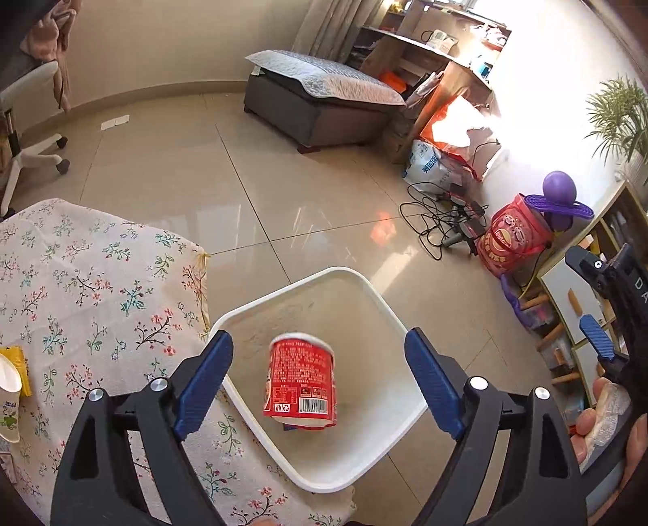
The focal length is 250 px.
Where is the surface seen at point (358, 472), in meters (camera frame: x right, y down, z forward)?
(0.039, 0.202, 0.183)

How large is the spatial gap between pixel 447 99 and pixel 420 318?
3.571 ft

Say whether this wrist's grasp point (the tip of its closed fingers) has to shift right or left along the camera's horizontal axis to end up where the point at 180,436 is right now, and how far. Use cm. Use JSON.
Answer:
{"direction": "left", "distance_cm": 3.9}

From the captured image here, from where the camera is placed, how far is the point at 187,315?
0.248 m

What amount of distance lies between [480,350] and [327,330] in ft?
1.984

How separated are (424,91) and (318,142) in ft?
1.964

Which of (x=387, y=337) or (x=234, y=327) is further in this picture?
(x=387, y=337)

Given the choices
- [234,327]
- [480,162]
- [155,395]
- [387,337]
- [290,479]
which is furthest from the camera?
[480,162]

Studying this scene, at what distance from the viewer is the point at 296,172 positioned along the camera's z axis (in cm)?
89.2

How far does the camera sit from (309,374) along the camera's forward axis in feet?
0.756

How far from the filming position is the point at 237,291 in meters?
0.554

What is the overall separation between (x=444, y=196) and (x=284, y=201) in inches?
32.59

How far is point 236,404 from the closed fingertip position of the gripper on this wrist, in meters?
0.135

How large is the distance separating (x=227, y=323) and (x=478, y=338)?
2.637 ft

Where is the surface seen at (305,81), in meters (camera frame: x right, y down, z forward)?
(-0.051, -0.672, 0.712)

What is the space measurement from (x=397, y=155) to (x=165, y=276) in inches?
50.54

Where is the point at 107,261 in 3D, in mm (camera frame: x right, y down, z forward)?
(-259, -8, 223)

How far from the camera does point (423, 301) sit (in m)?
0.715

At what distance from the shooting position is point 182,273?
275 millimetres

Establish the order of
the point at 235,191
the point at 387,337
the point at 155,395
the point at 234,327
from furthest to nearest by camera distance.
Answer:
the point at 235,191 > the point at 387,337 > the point at 234,327 > the point at 155,395

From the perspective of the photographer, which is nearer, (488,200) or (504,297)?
(504,297)

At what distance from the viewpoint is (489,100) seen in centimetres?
85.7

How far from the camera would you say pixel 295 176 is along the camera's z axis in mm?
876

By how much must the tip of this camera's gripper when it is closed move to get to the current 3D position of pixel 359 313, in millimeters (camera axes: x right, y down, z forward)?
(57, 31, 222)

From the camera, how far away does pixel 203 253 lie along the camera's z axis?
0.365m

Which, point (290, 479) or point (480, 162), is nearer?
point (290, 479)

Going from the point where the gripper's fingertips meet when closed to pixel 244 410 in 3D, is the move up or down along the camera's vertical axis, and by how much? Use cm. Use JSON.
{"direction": "down", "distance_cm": 9.6}
